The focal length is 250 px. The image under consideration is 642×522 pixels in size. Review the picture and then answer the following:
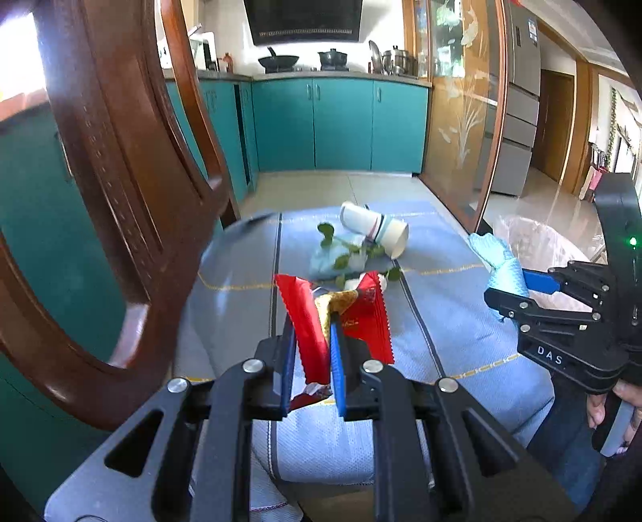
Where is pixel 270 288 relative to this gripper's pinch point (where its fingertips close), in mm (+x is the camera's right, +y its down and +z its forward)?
(-51, 3, 177)

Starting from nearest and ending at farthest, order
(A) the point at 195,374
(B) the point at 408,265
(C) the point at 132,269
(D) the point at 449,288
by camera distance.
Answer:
1. (C) the point at 132,269
2. (A) the point at 195,374
3. (D) the point at 449,288
4. (B) the point at 408,265

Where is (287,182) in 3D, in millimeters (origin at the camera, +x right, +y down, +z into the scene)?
(-168, -522, 1655)

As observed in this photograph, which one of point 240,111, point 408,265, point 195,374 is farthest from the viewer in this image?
point 240,111

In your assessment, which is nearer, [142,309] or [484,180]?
[142,309]

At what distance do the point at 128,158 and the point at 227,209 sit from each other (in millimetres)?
251

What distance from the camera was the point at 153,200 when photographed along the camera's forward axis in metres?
0.186

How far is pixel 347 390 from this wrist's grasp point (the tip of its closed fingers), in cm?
6.6

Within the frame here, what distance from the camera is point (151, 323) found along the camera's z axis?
0.154 meters

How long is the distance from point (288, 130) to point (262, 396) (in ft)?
5.776

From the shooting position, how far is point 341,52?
1356 mm

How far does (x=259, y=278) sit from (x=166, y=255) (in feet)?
0.470

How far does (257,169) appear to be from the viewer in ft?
5.431

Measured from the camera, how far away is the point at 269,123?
1515 mm

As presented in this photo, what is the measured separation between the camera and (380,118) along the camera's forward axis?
148.1 centimetres

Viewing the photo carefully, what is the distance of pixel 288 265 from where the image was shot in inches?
13.39

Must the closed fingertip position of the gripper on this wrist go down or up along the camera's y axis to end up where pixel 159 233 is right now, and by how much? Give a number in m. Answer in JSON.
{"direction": "up", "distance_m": 0.057}

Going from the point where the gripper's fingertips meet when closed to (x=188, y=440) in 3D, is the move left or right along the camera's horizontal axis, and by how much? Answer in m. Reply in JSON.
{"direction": "left", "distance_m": 0.034}

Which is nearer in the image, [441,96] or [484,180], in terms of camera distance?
[484,180]

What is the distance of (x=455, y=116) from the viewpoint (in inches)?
43.95

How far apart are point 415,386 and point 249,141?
1594 millimetres

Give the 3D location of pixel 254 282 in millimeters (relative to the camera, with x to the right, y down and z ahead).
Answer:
(-74, 32, 316)

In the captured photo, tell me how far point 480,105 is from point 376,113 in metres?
0.771

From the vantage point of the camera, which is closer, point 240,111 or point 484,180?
point 484,180

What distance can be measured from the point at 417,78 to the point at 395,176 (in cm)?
81.3

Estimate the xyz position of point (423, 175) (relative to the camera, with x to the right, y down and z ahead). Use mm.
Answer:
(872, -646, 1709)

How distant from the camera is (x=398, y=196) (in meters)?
1.503
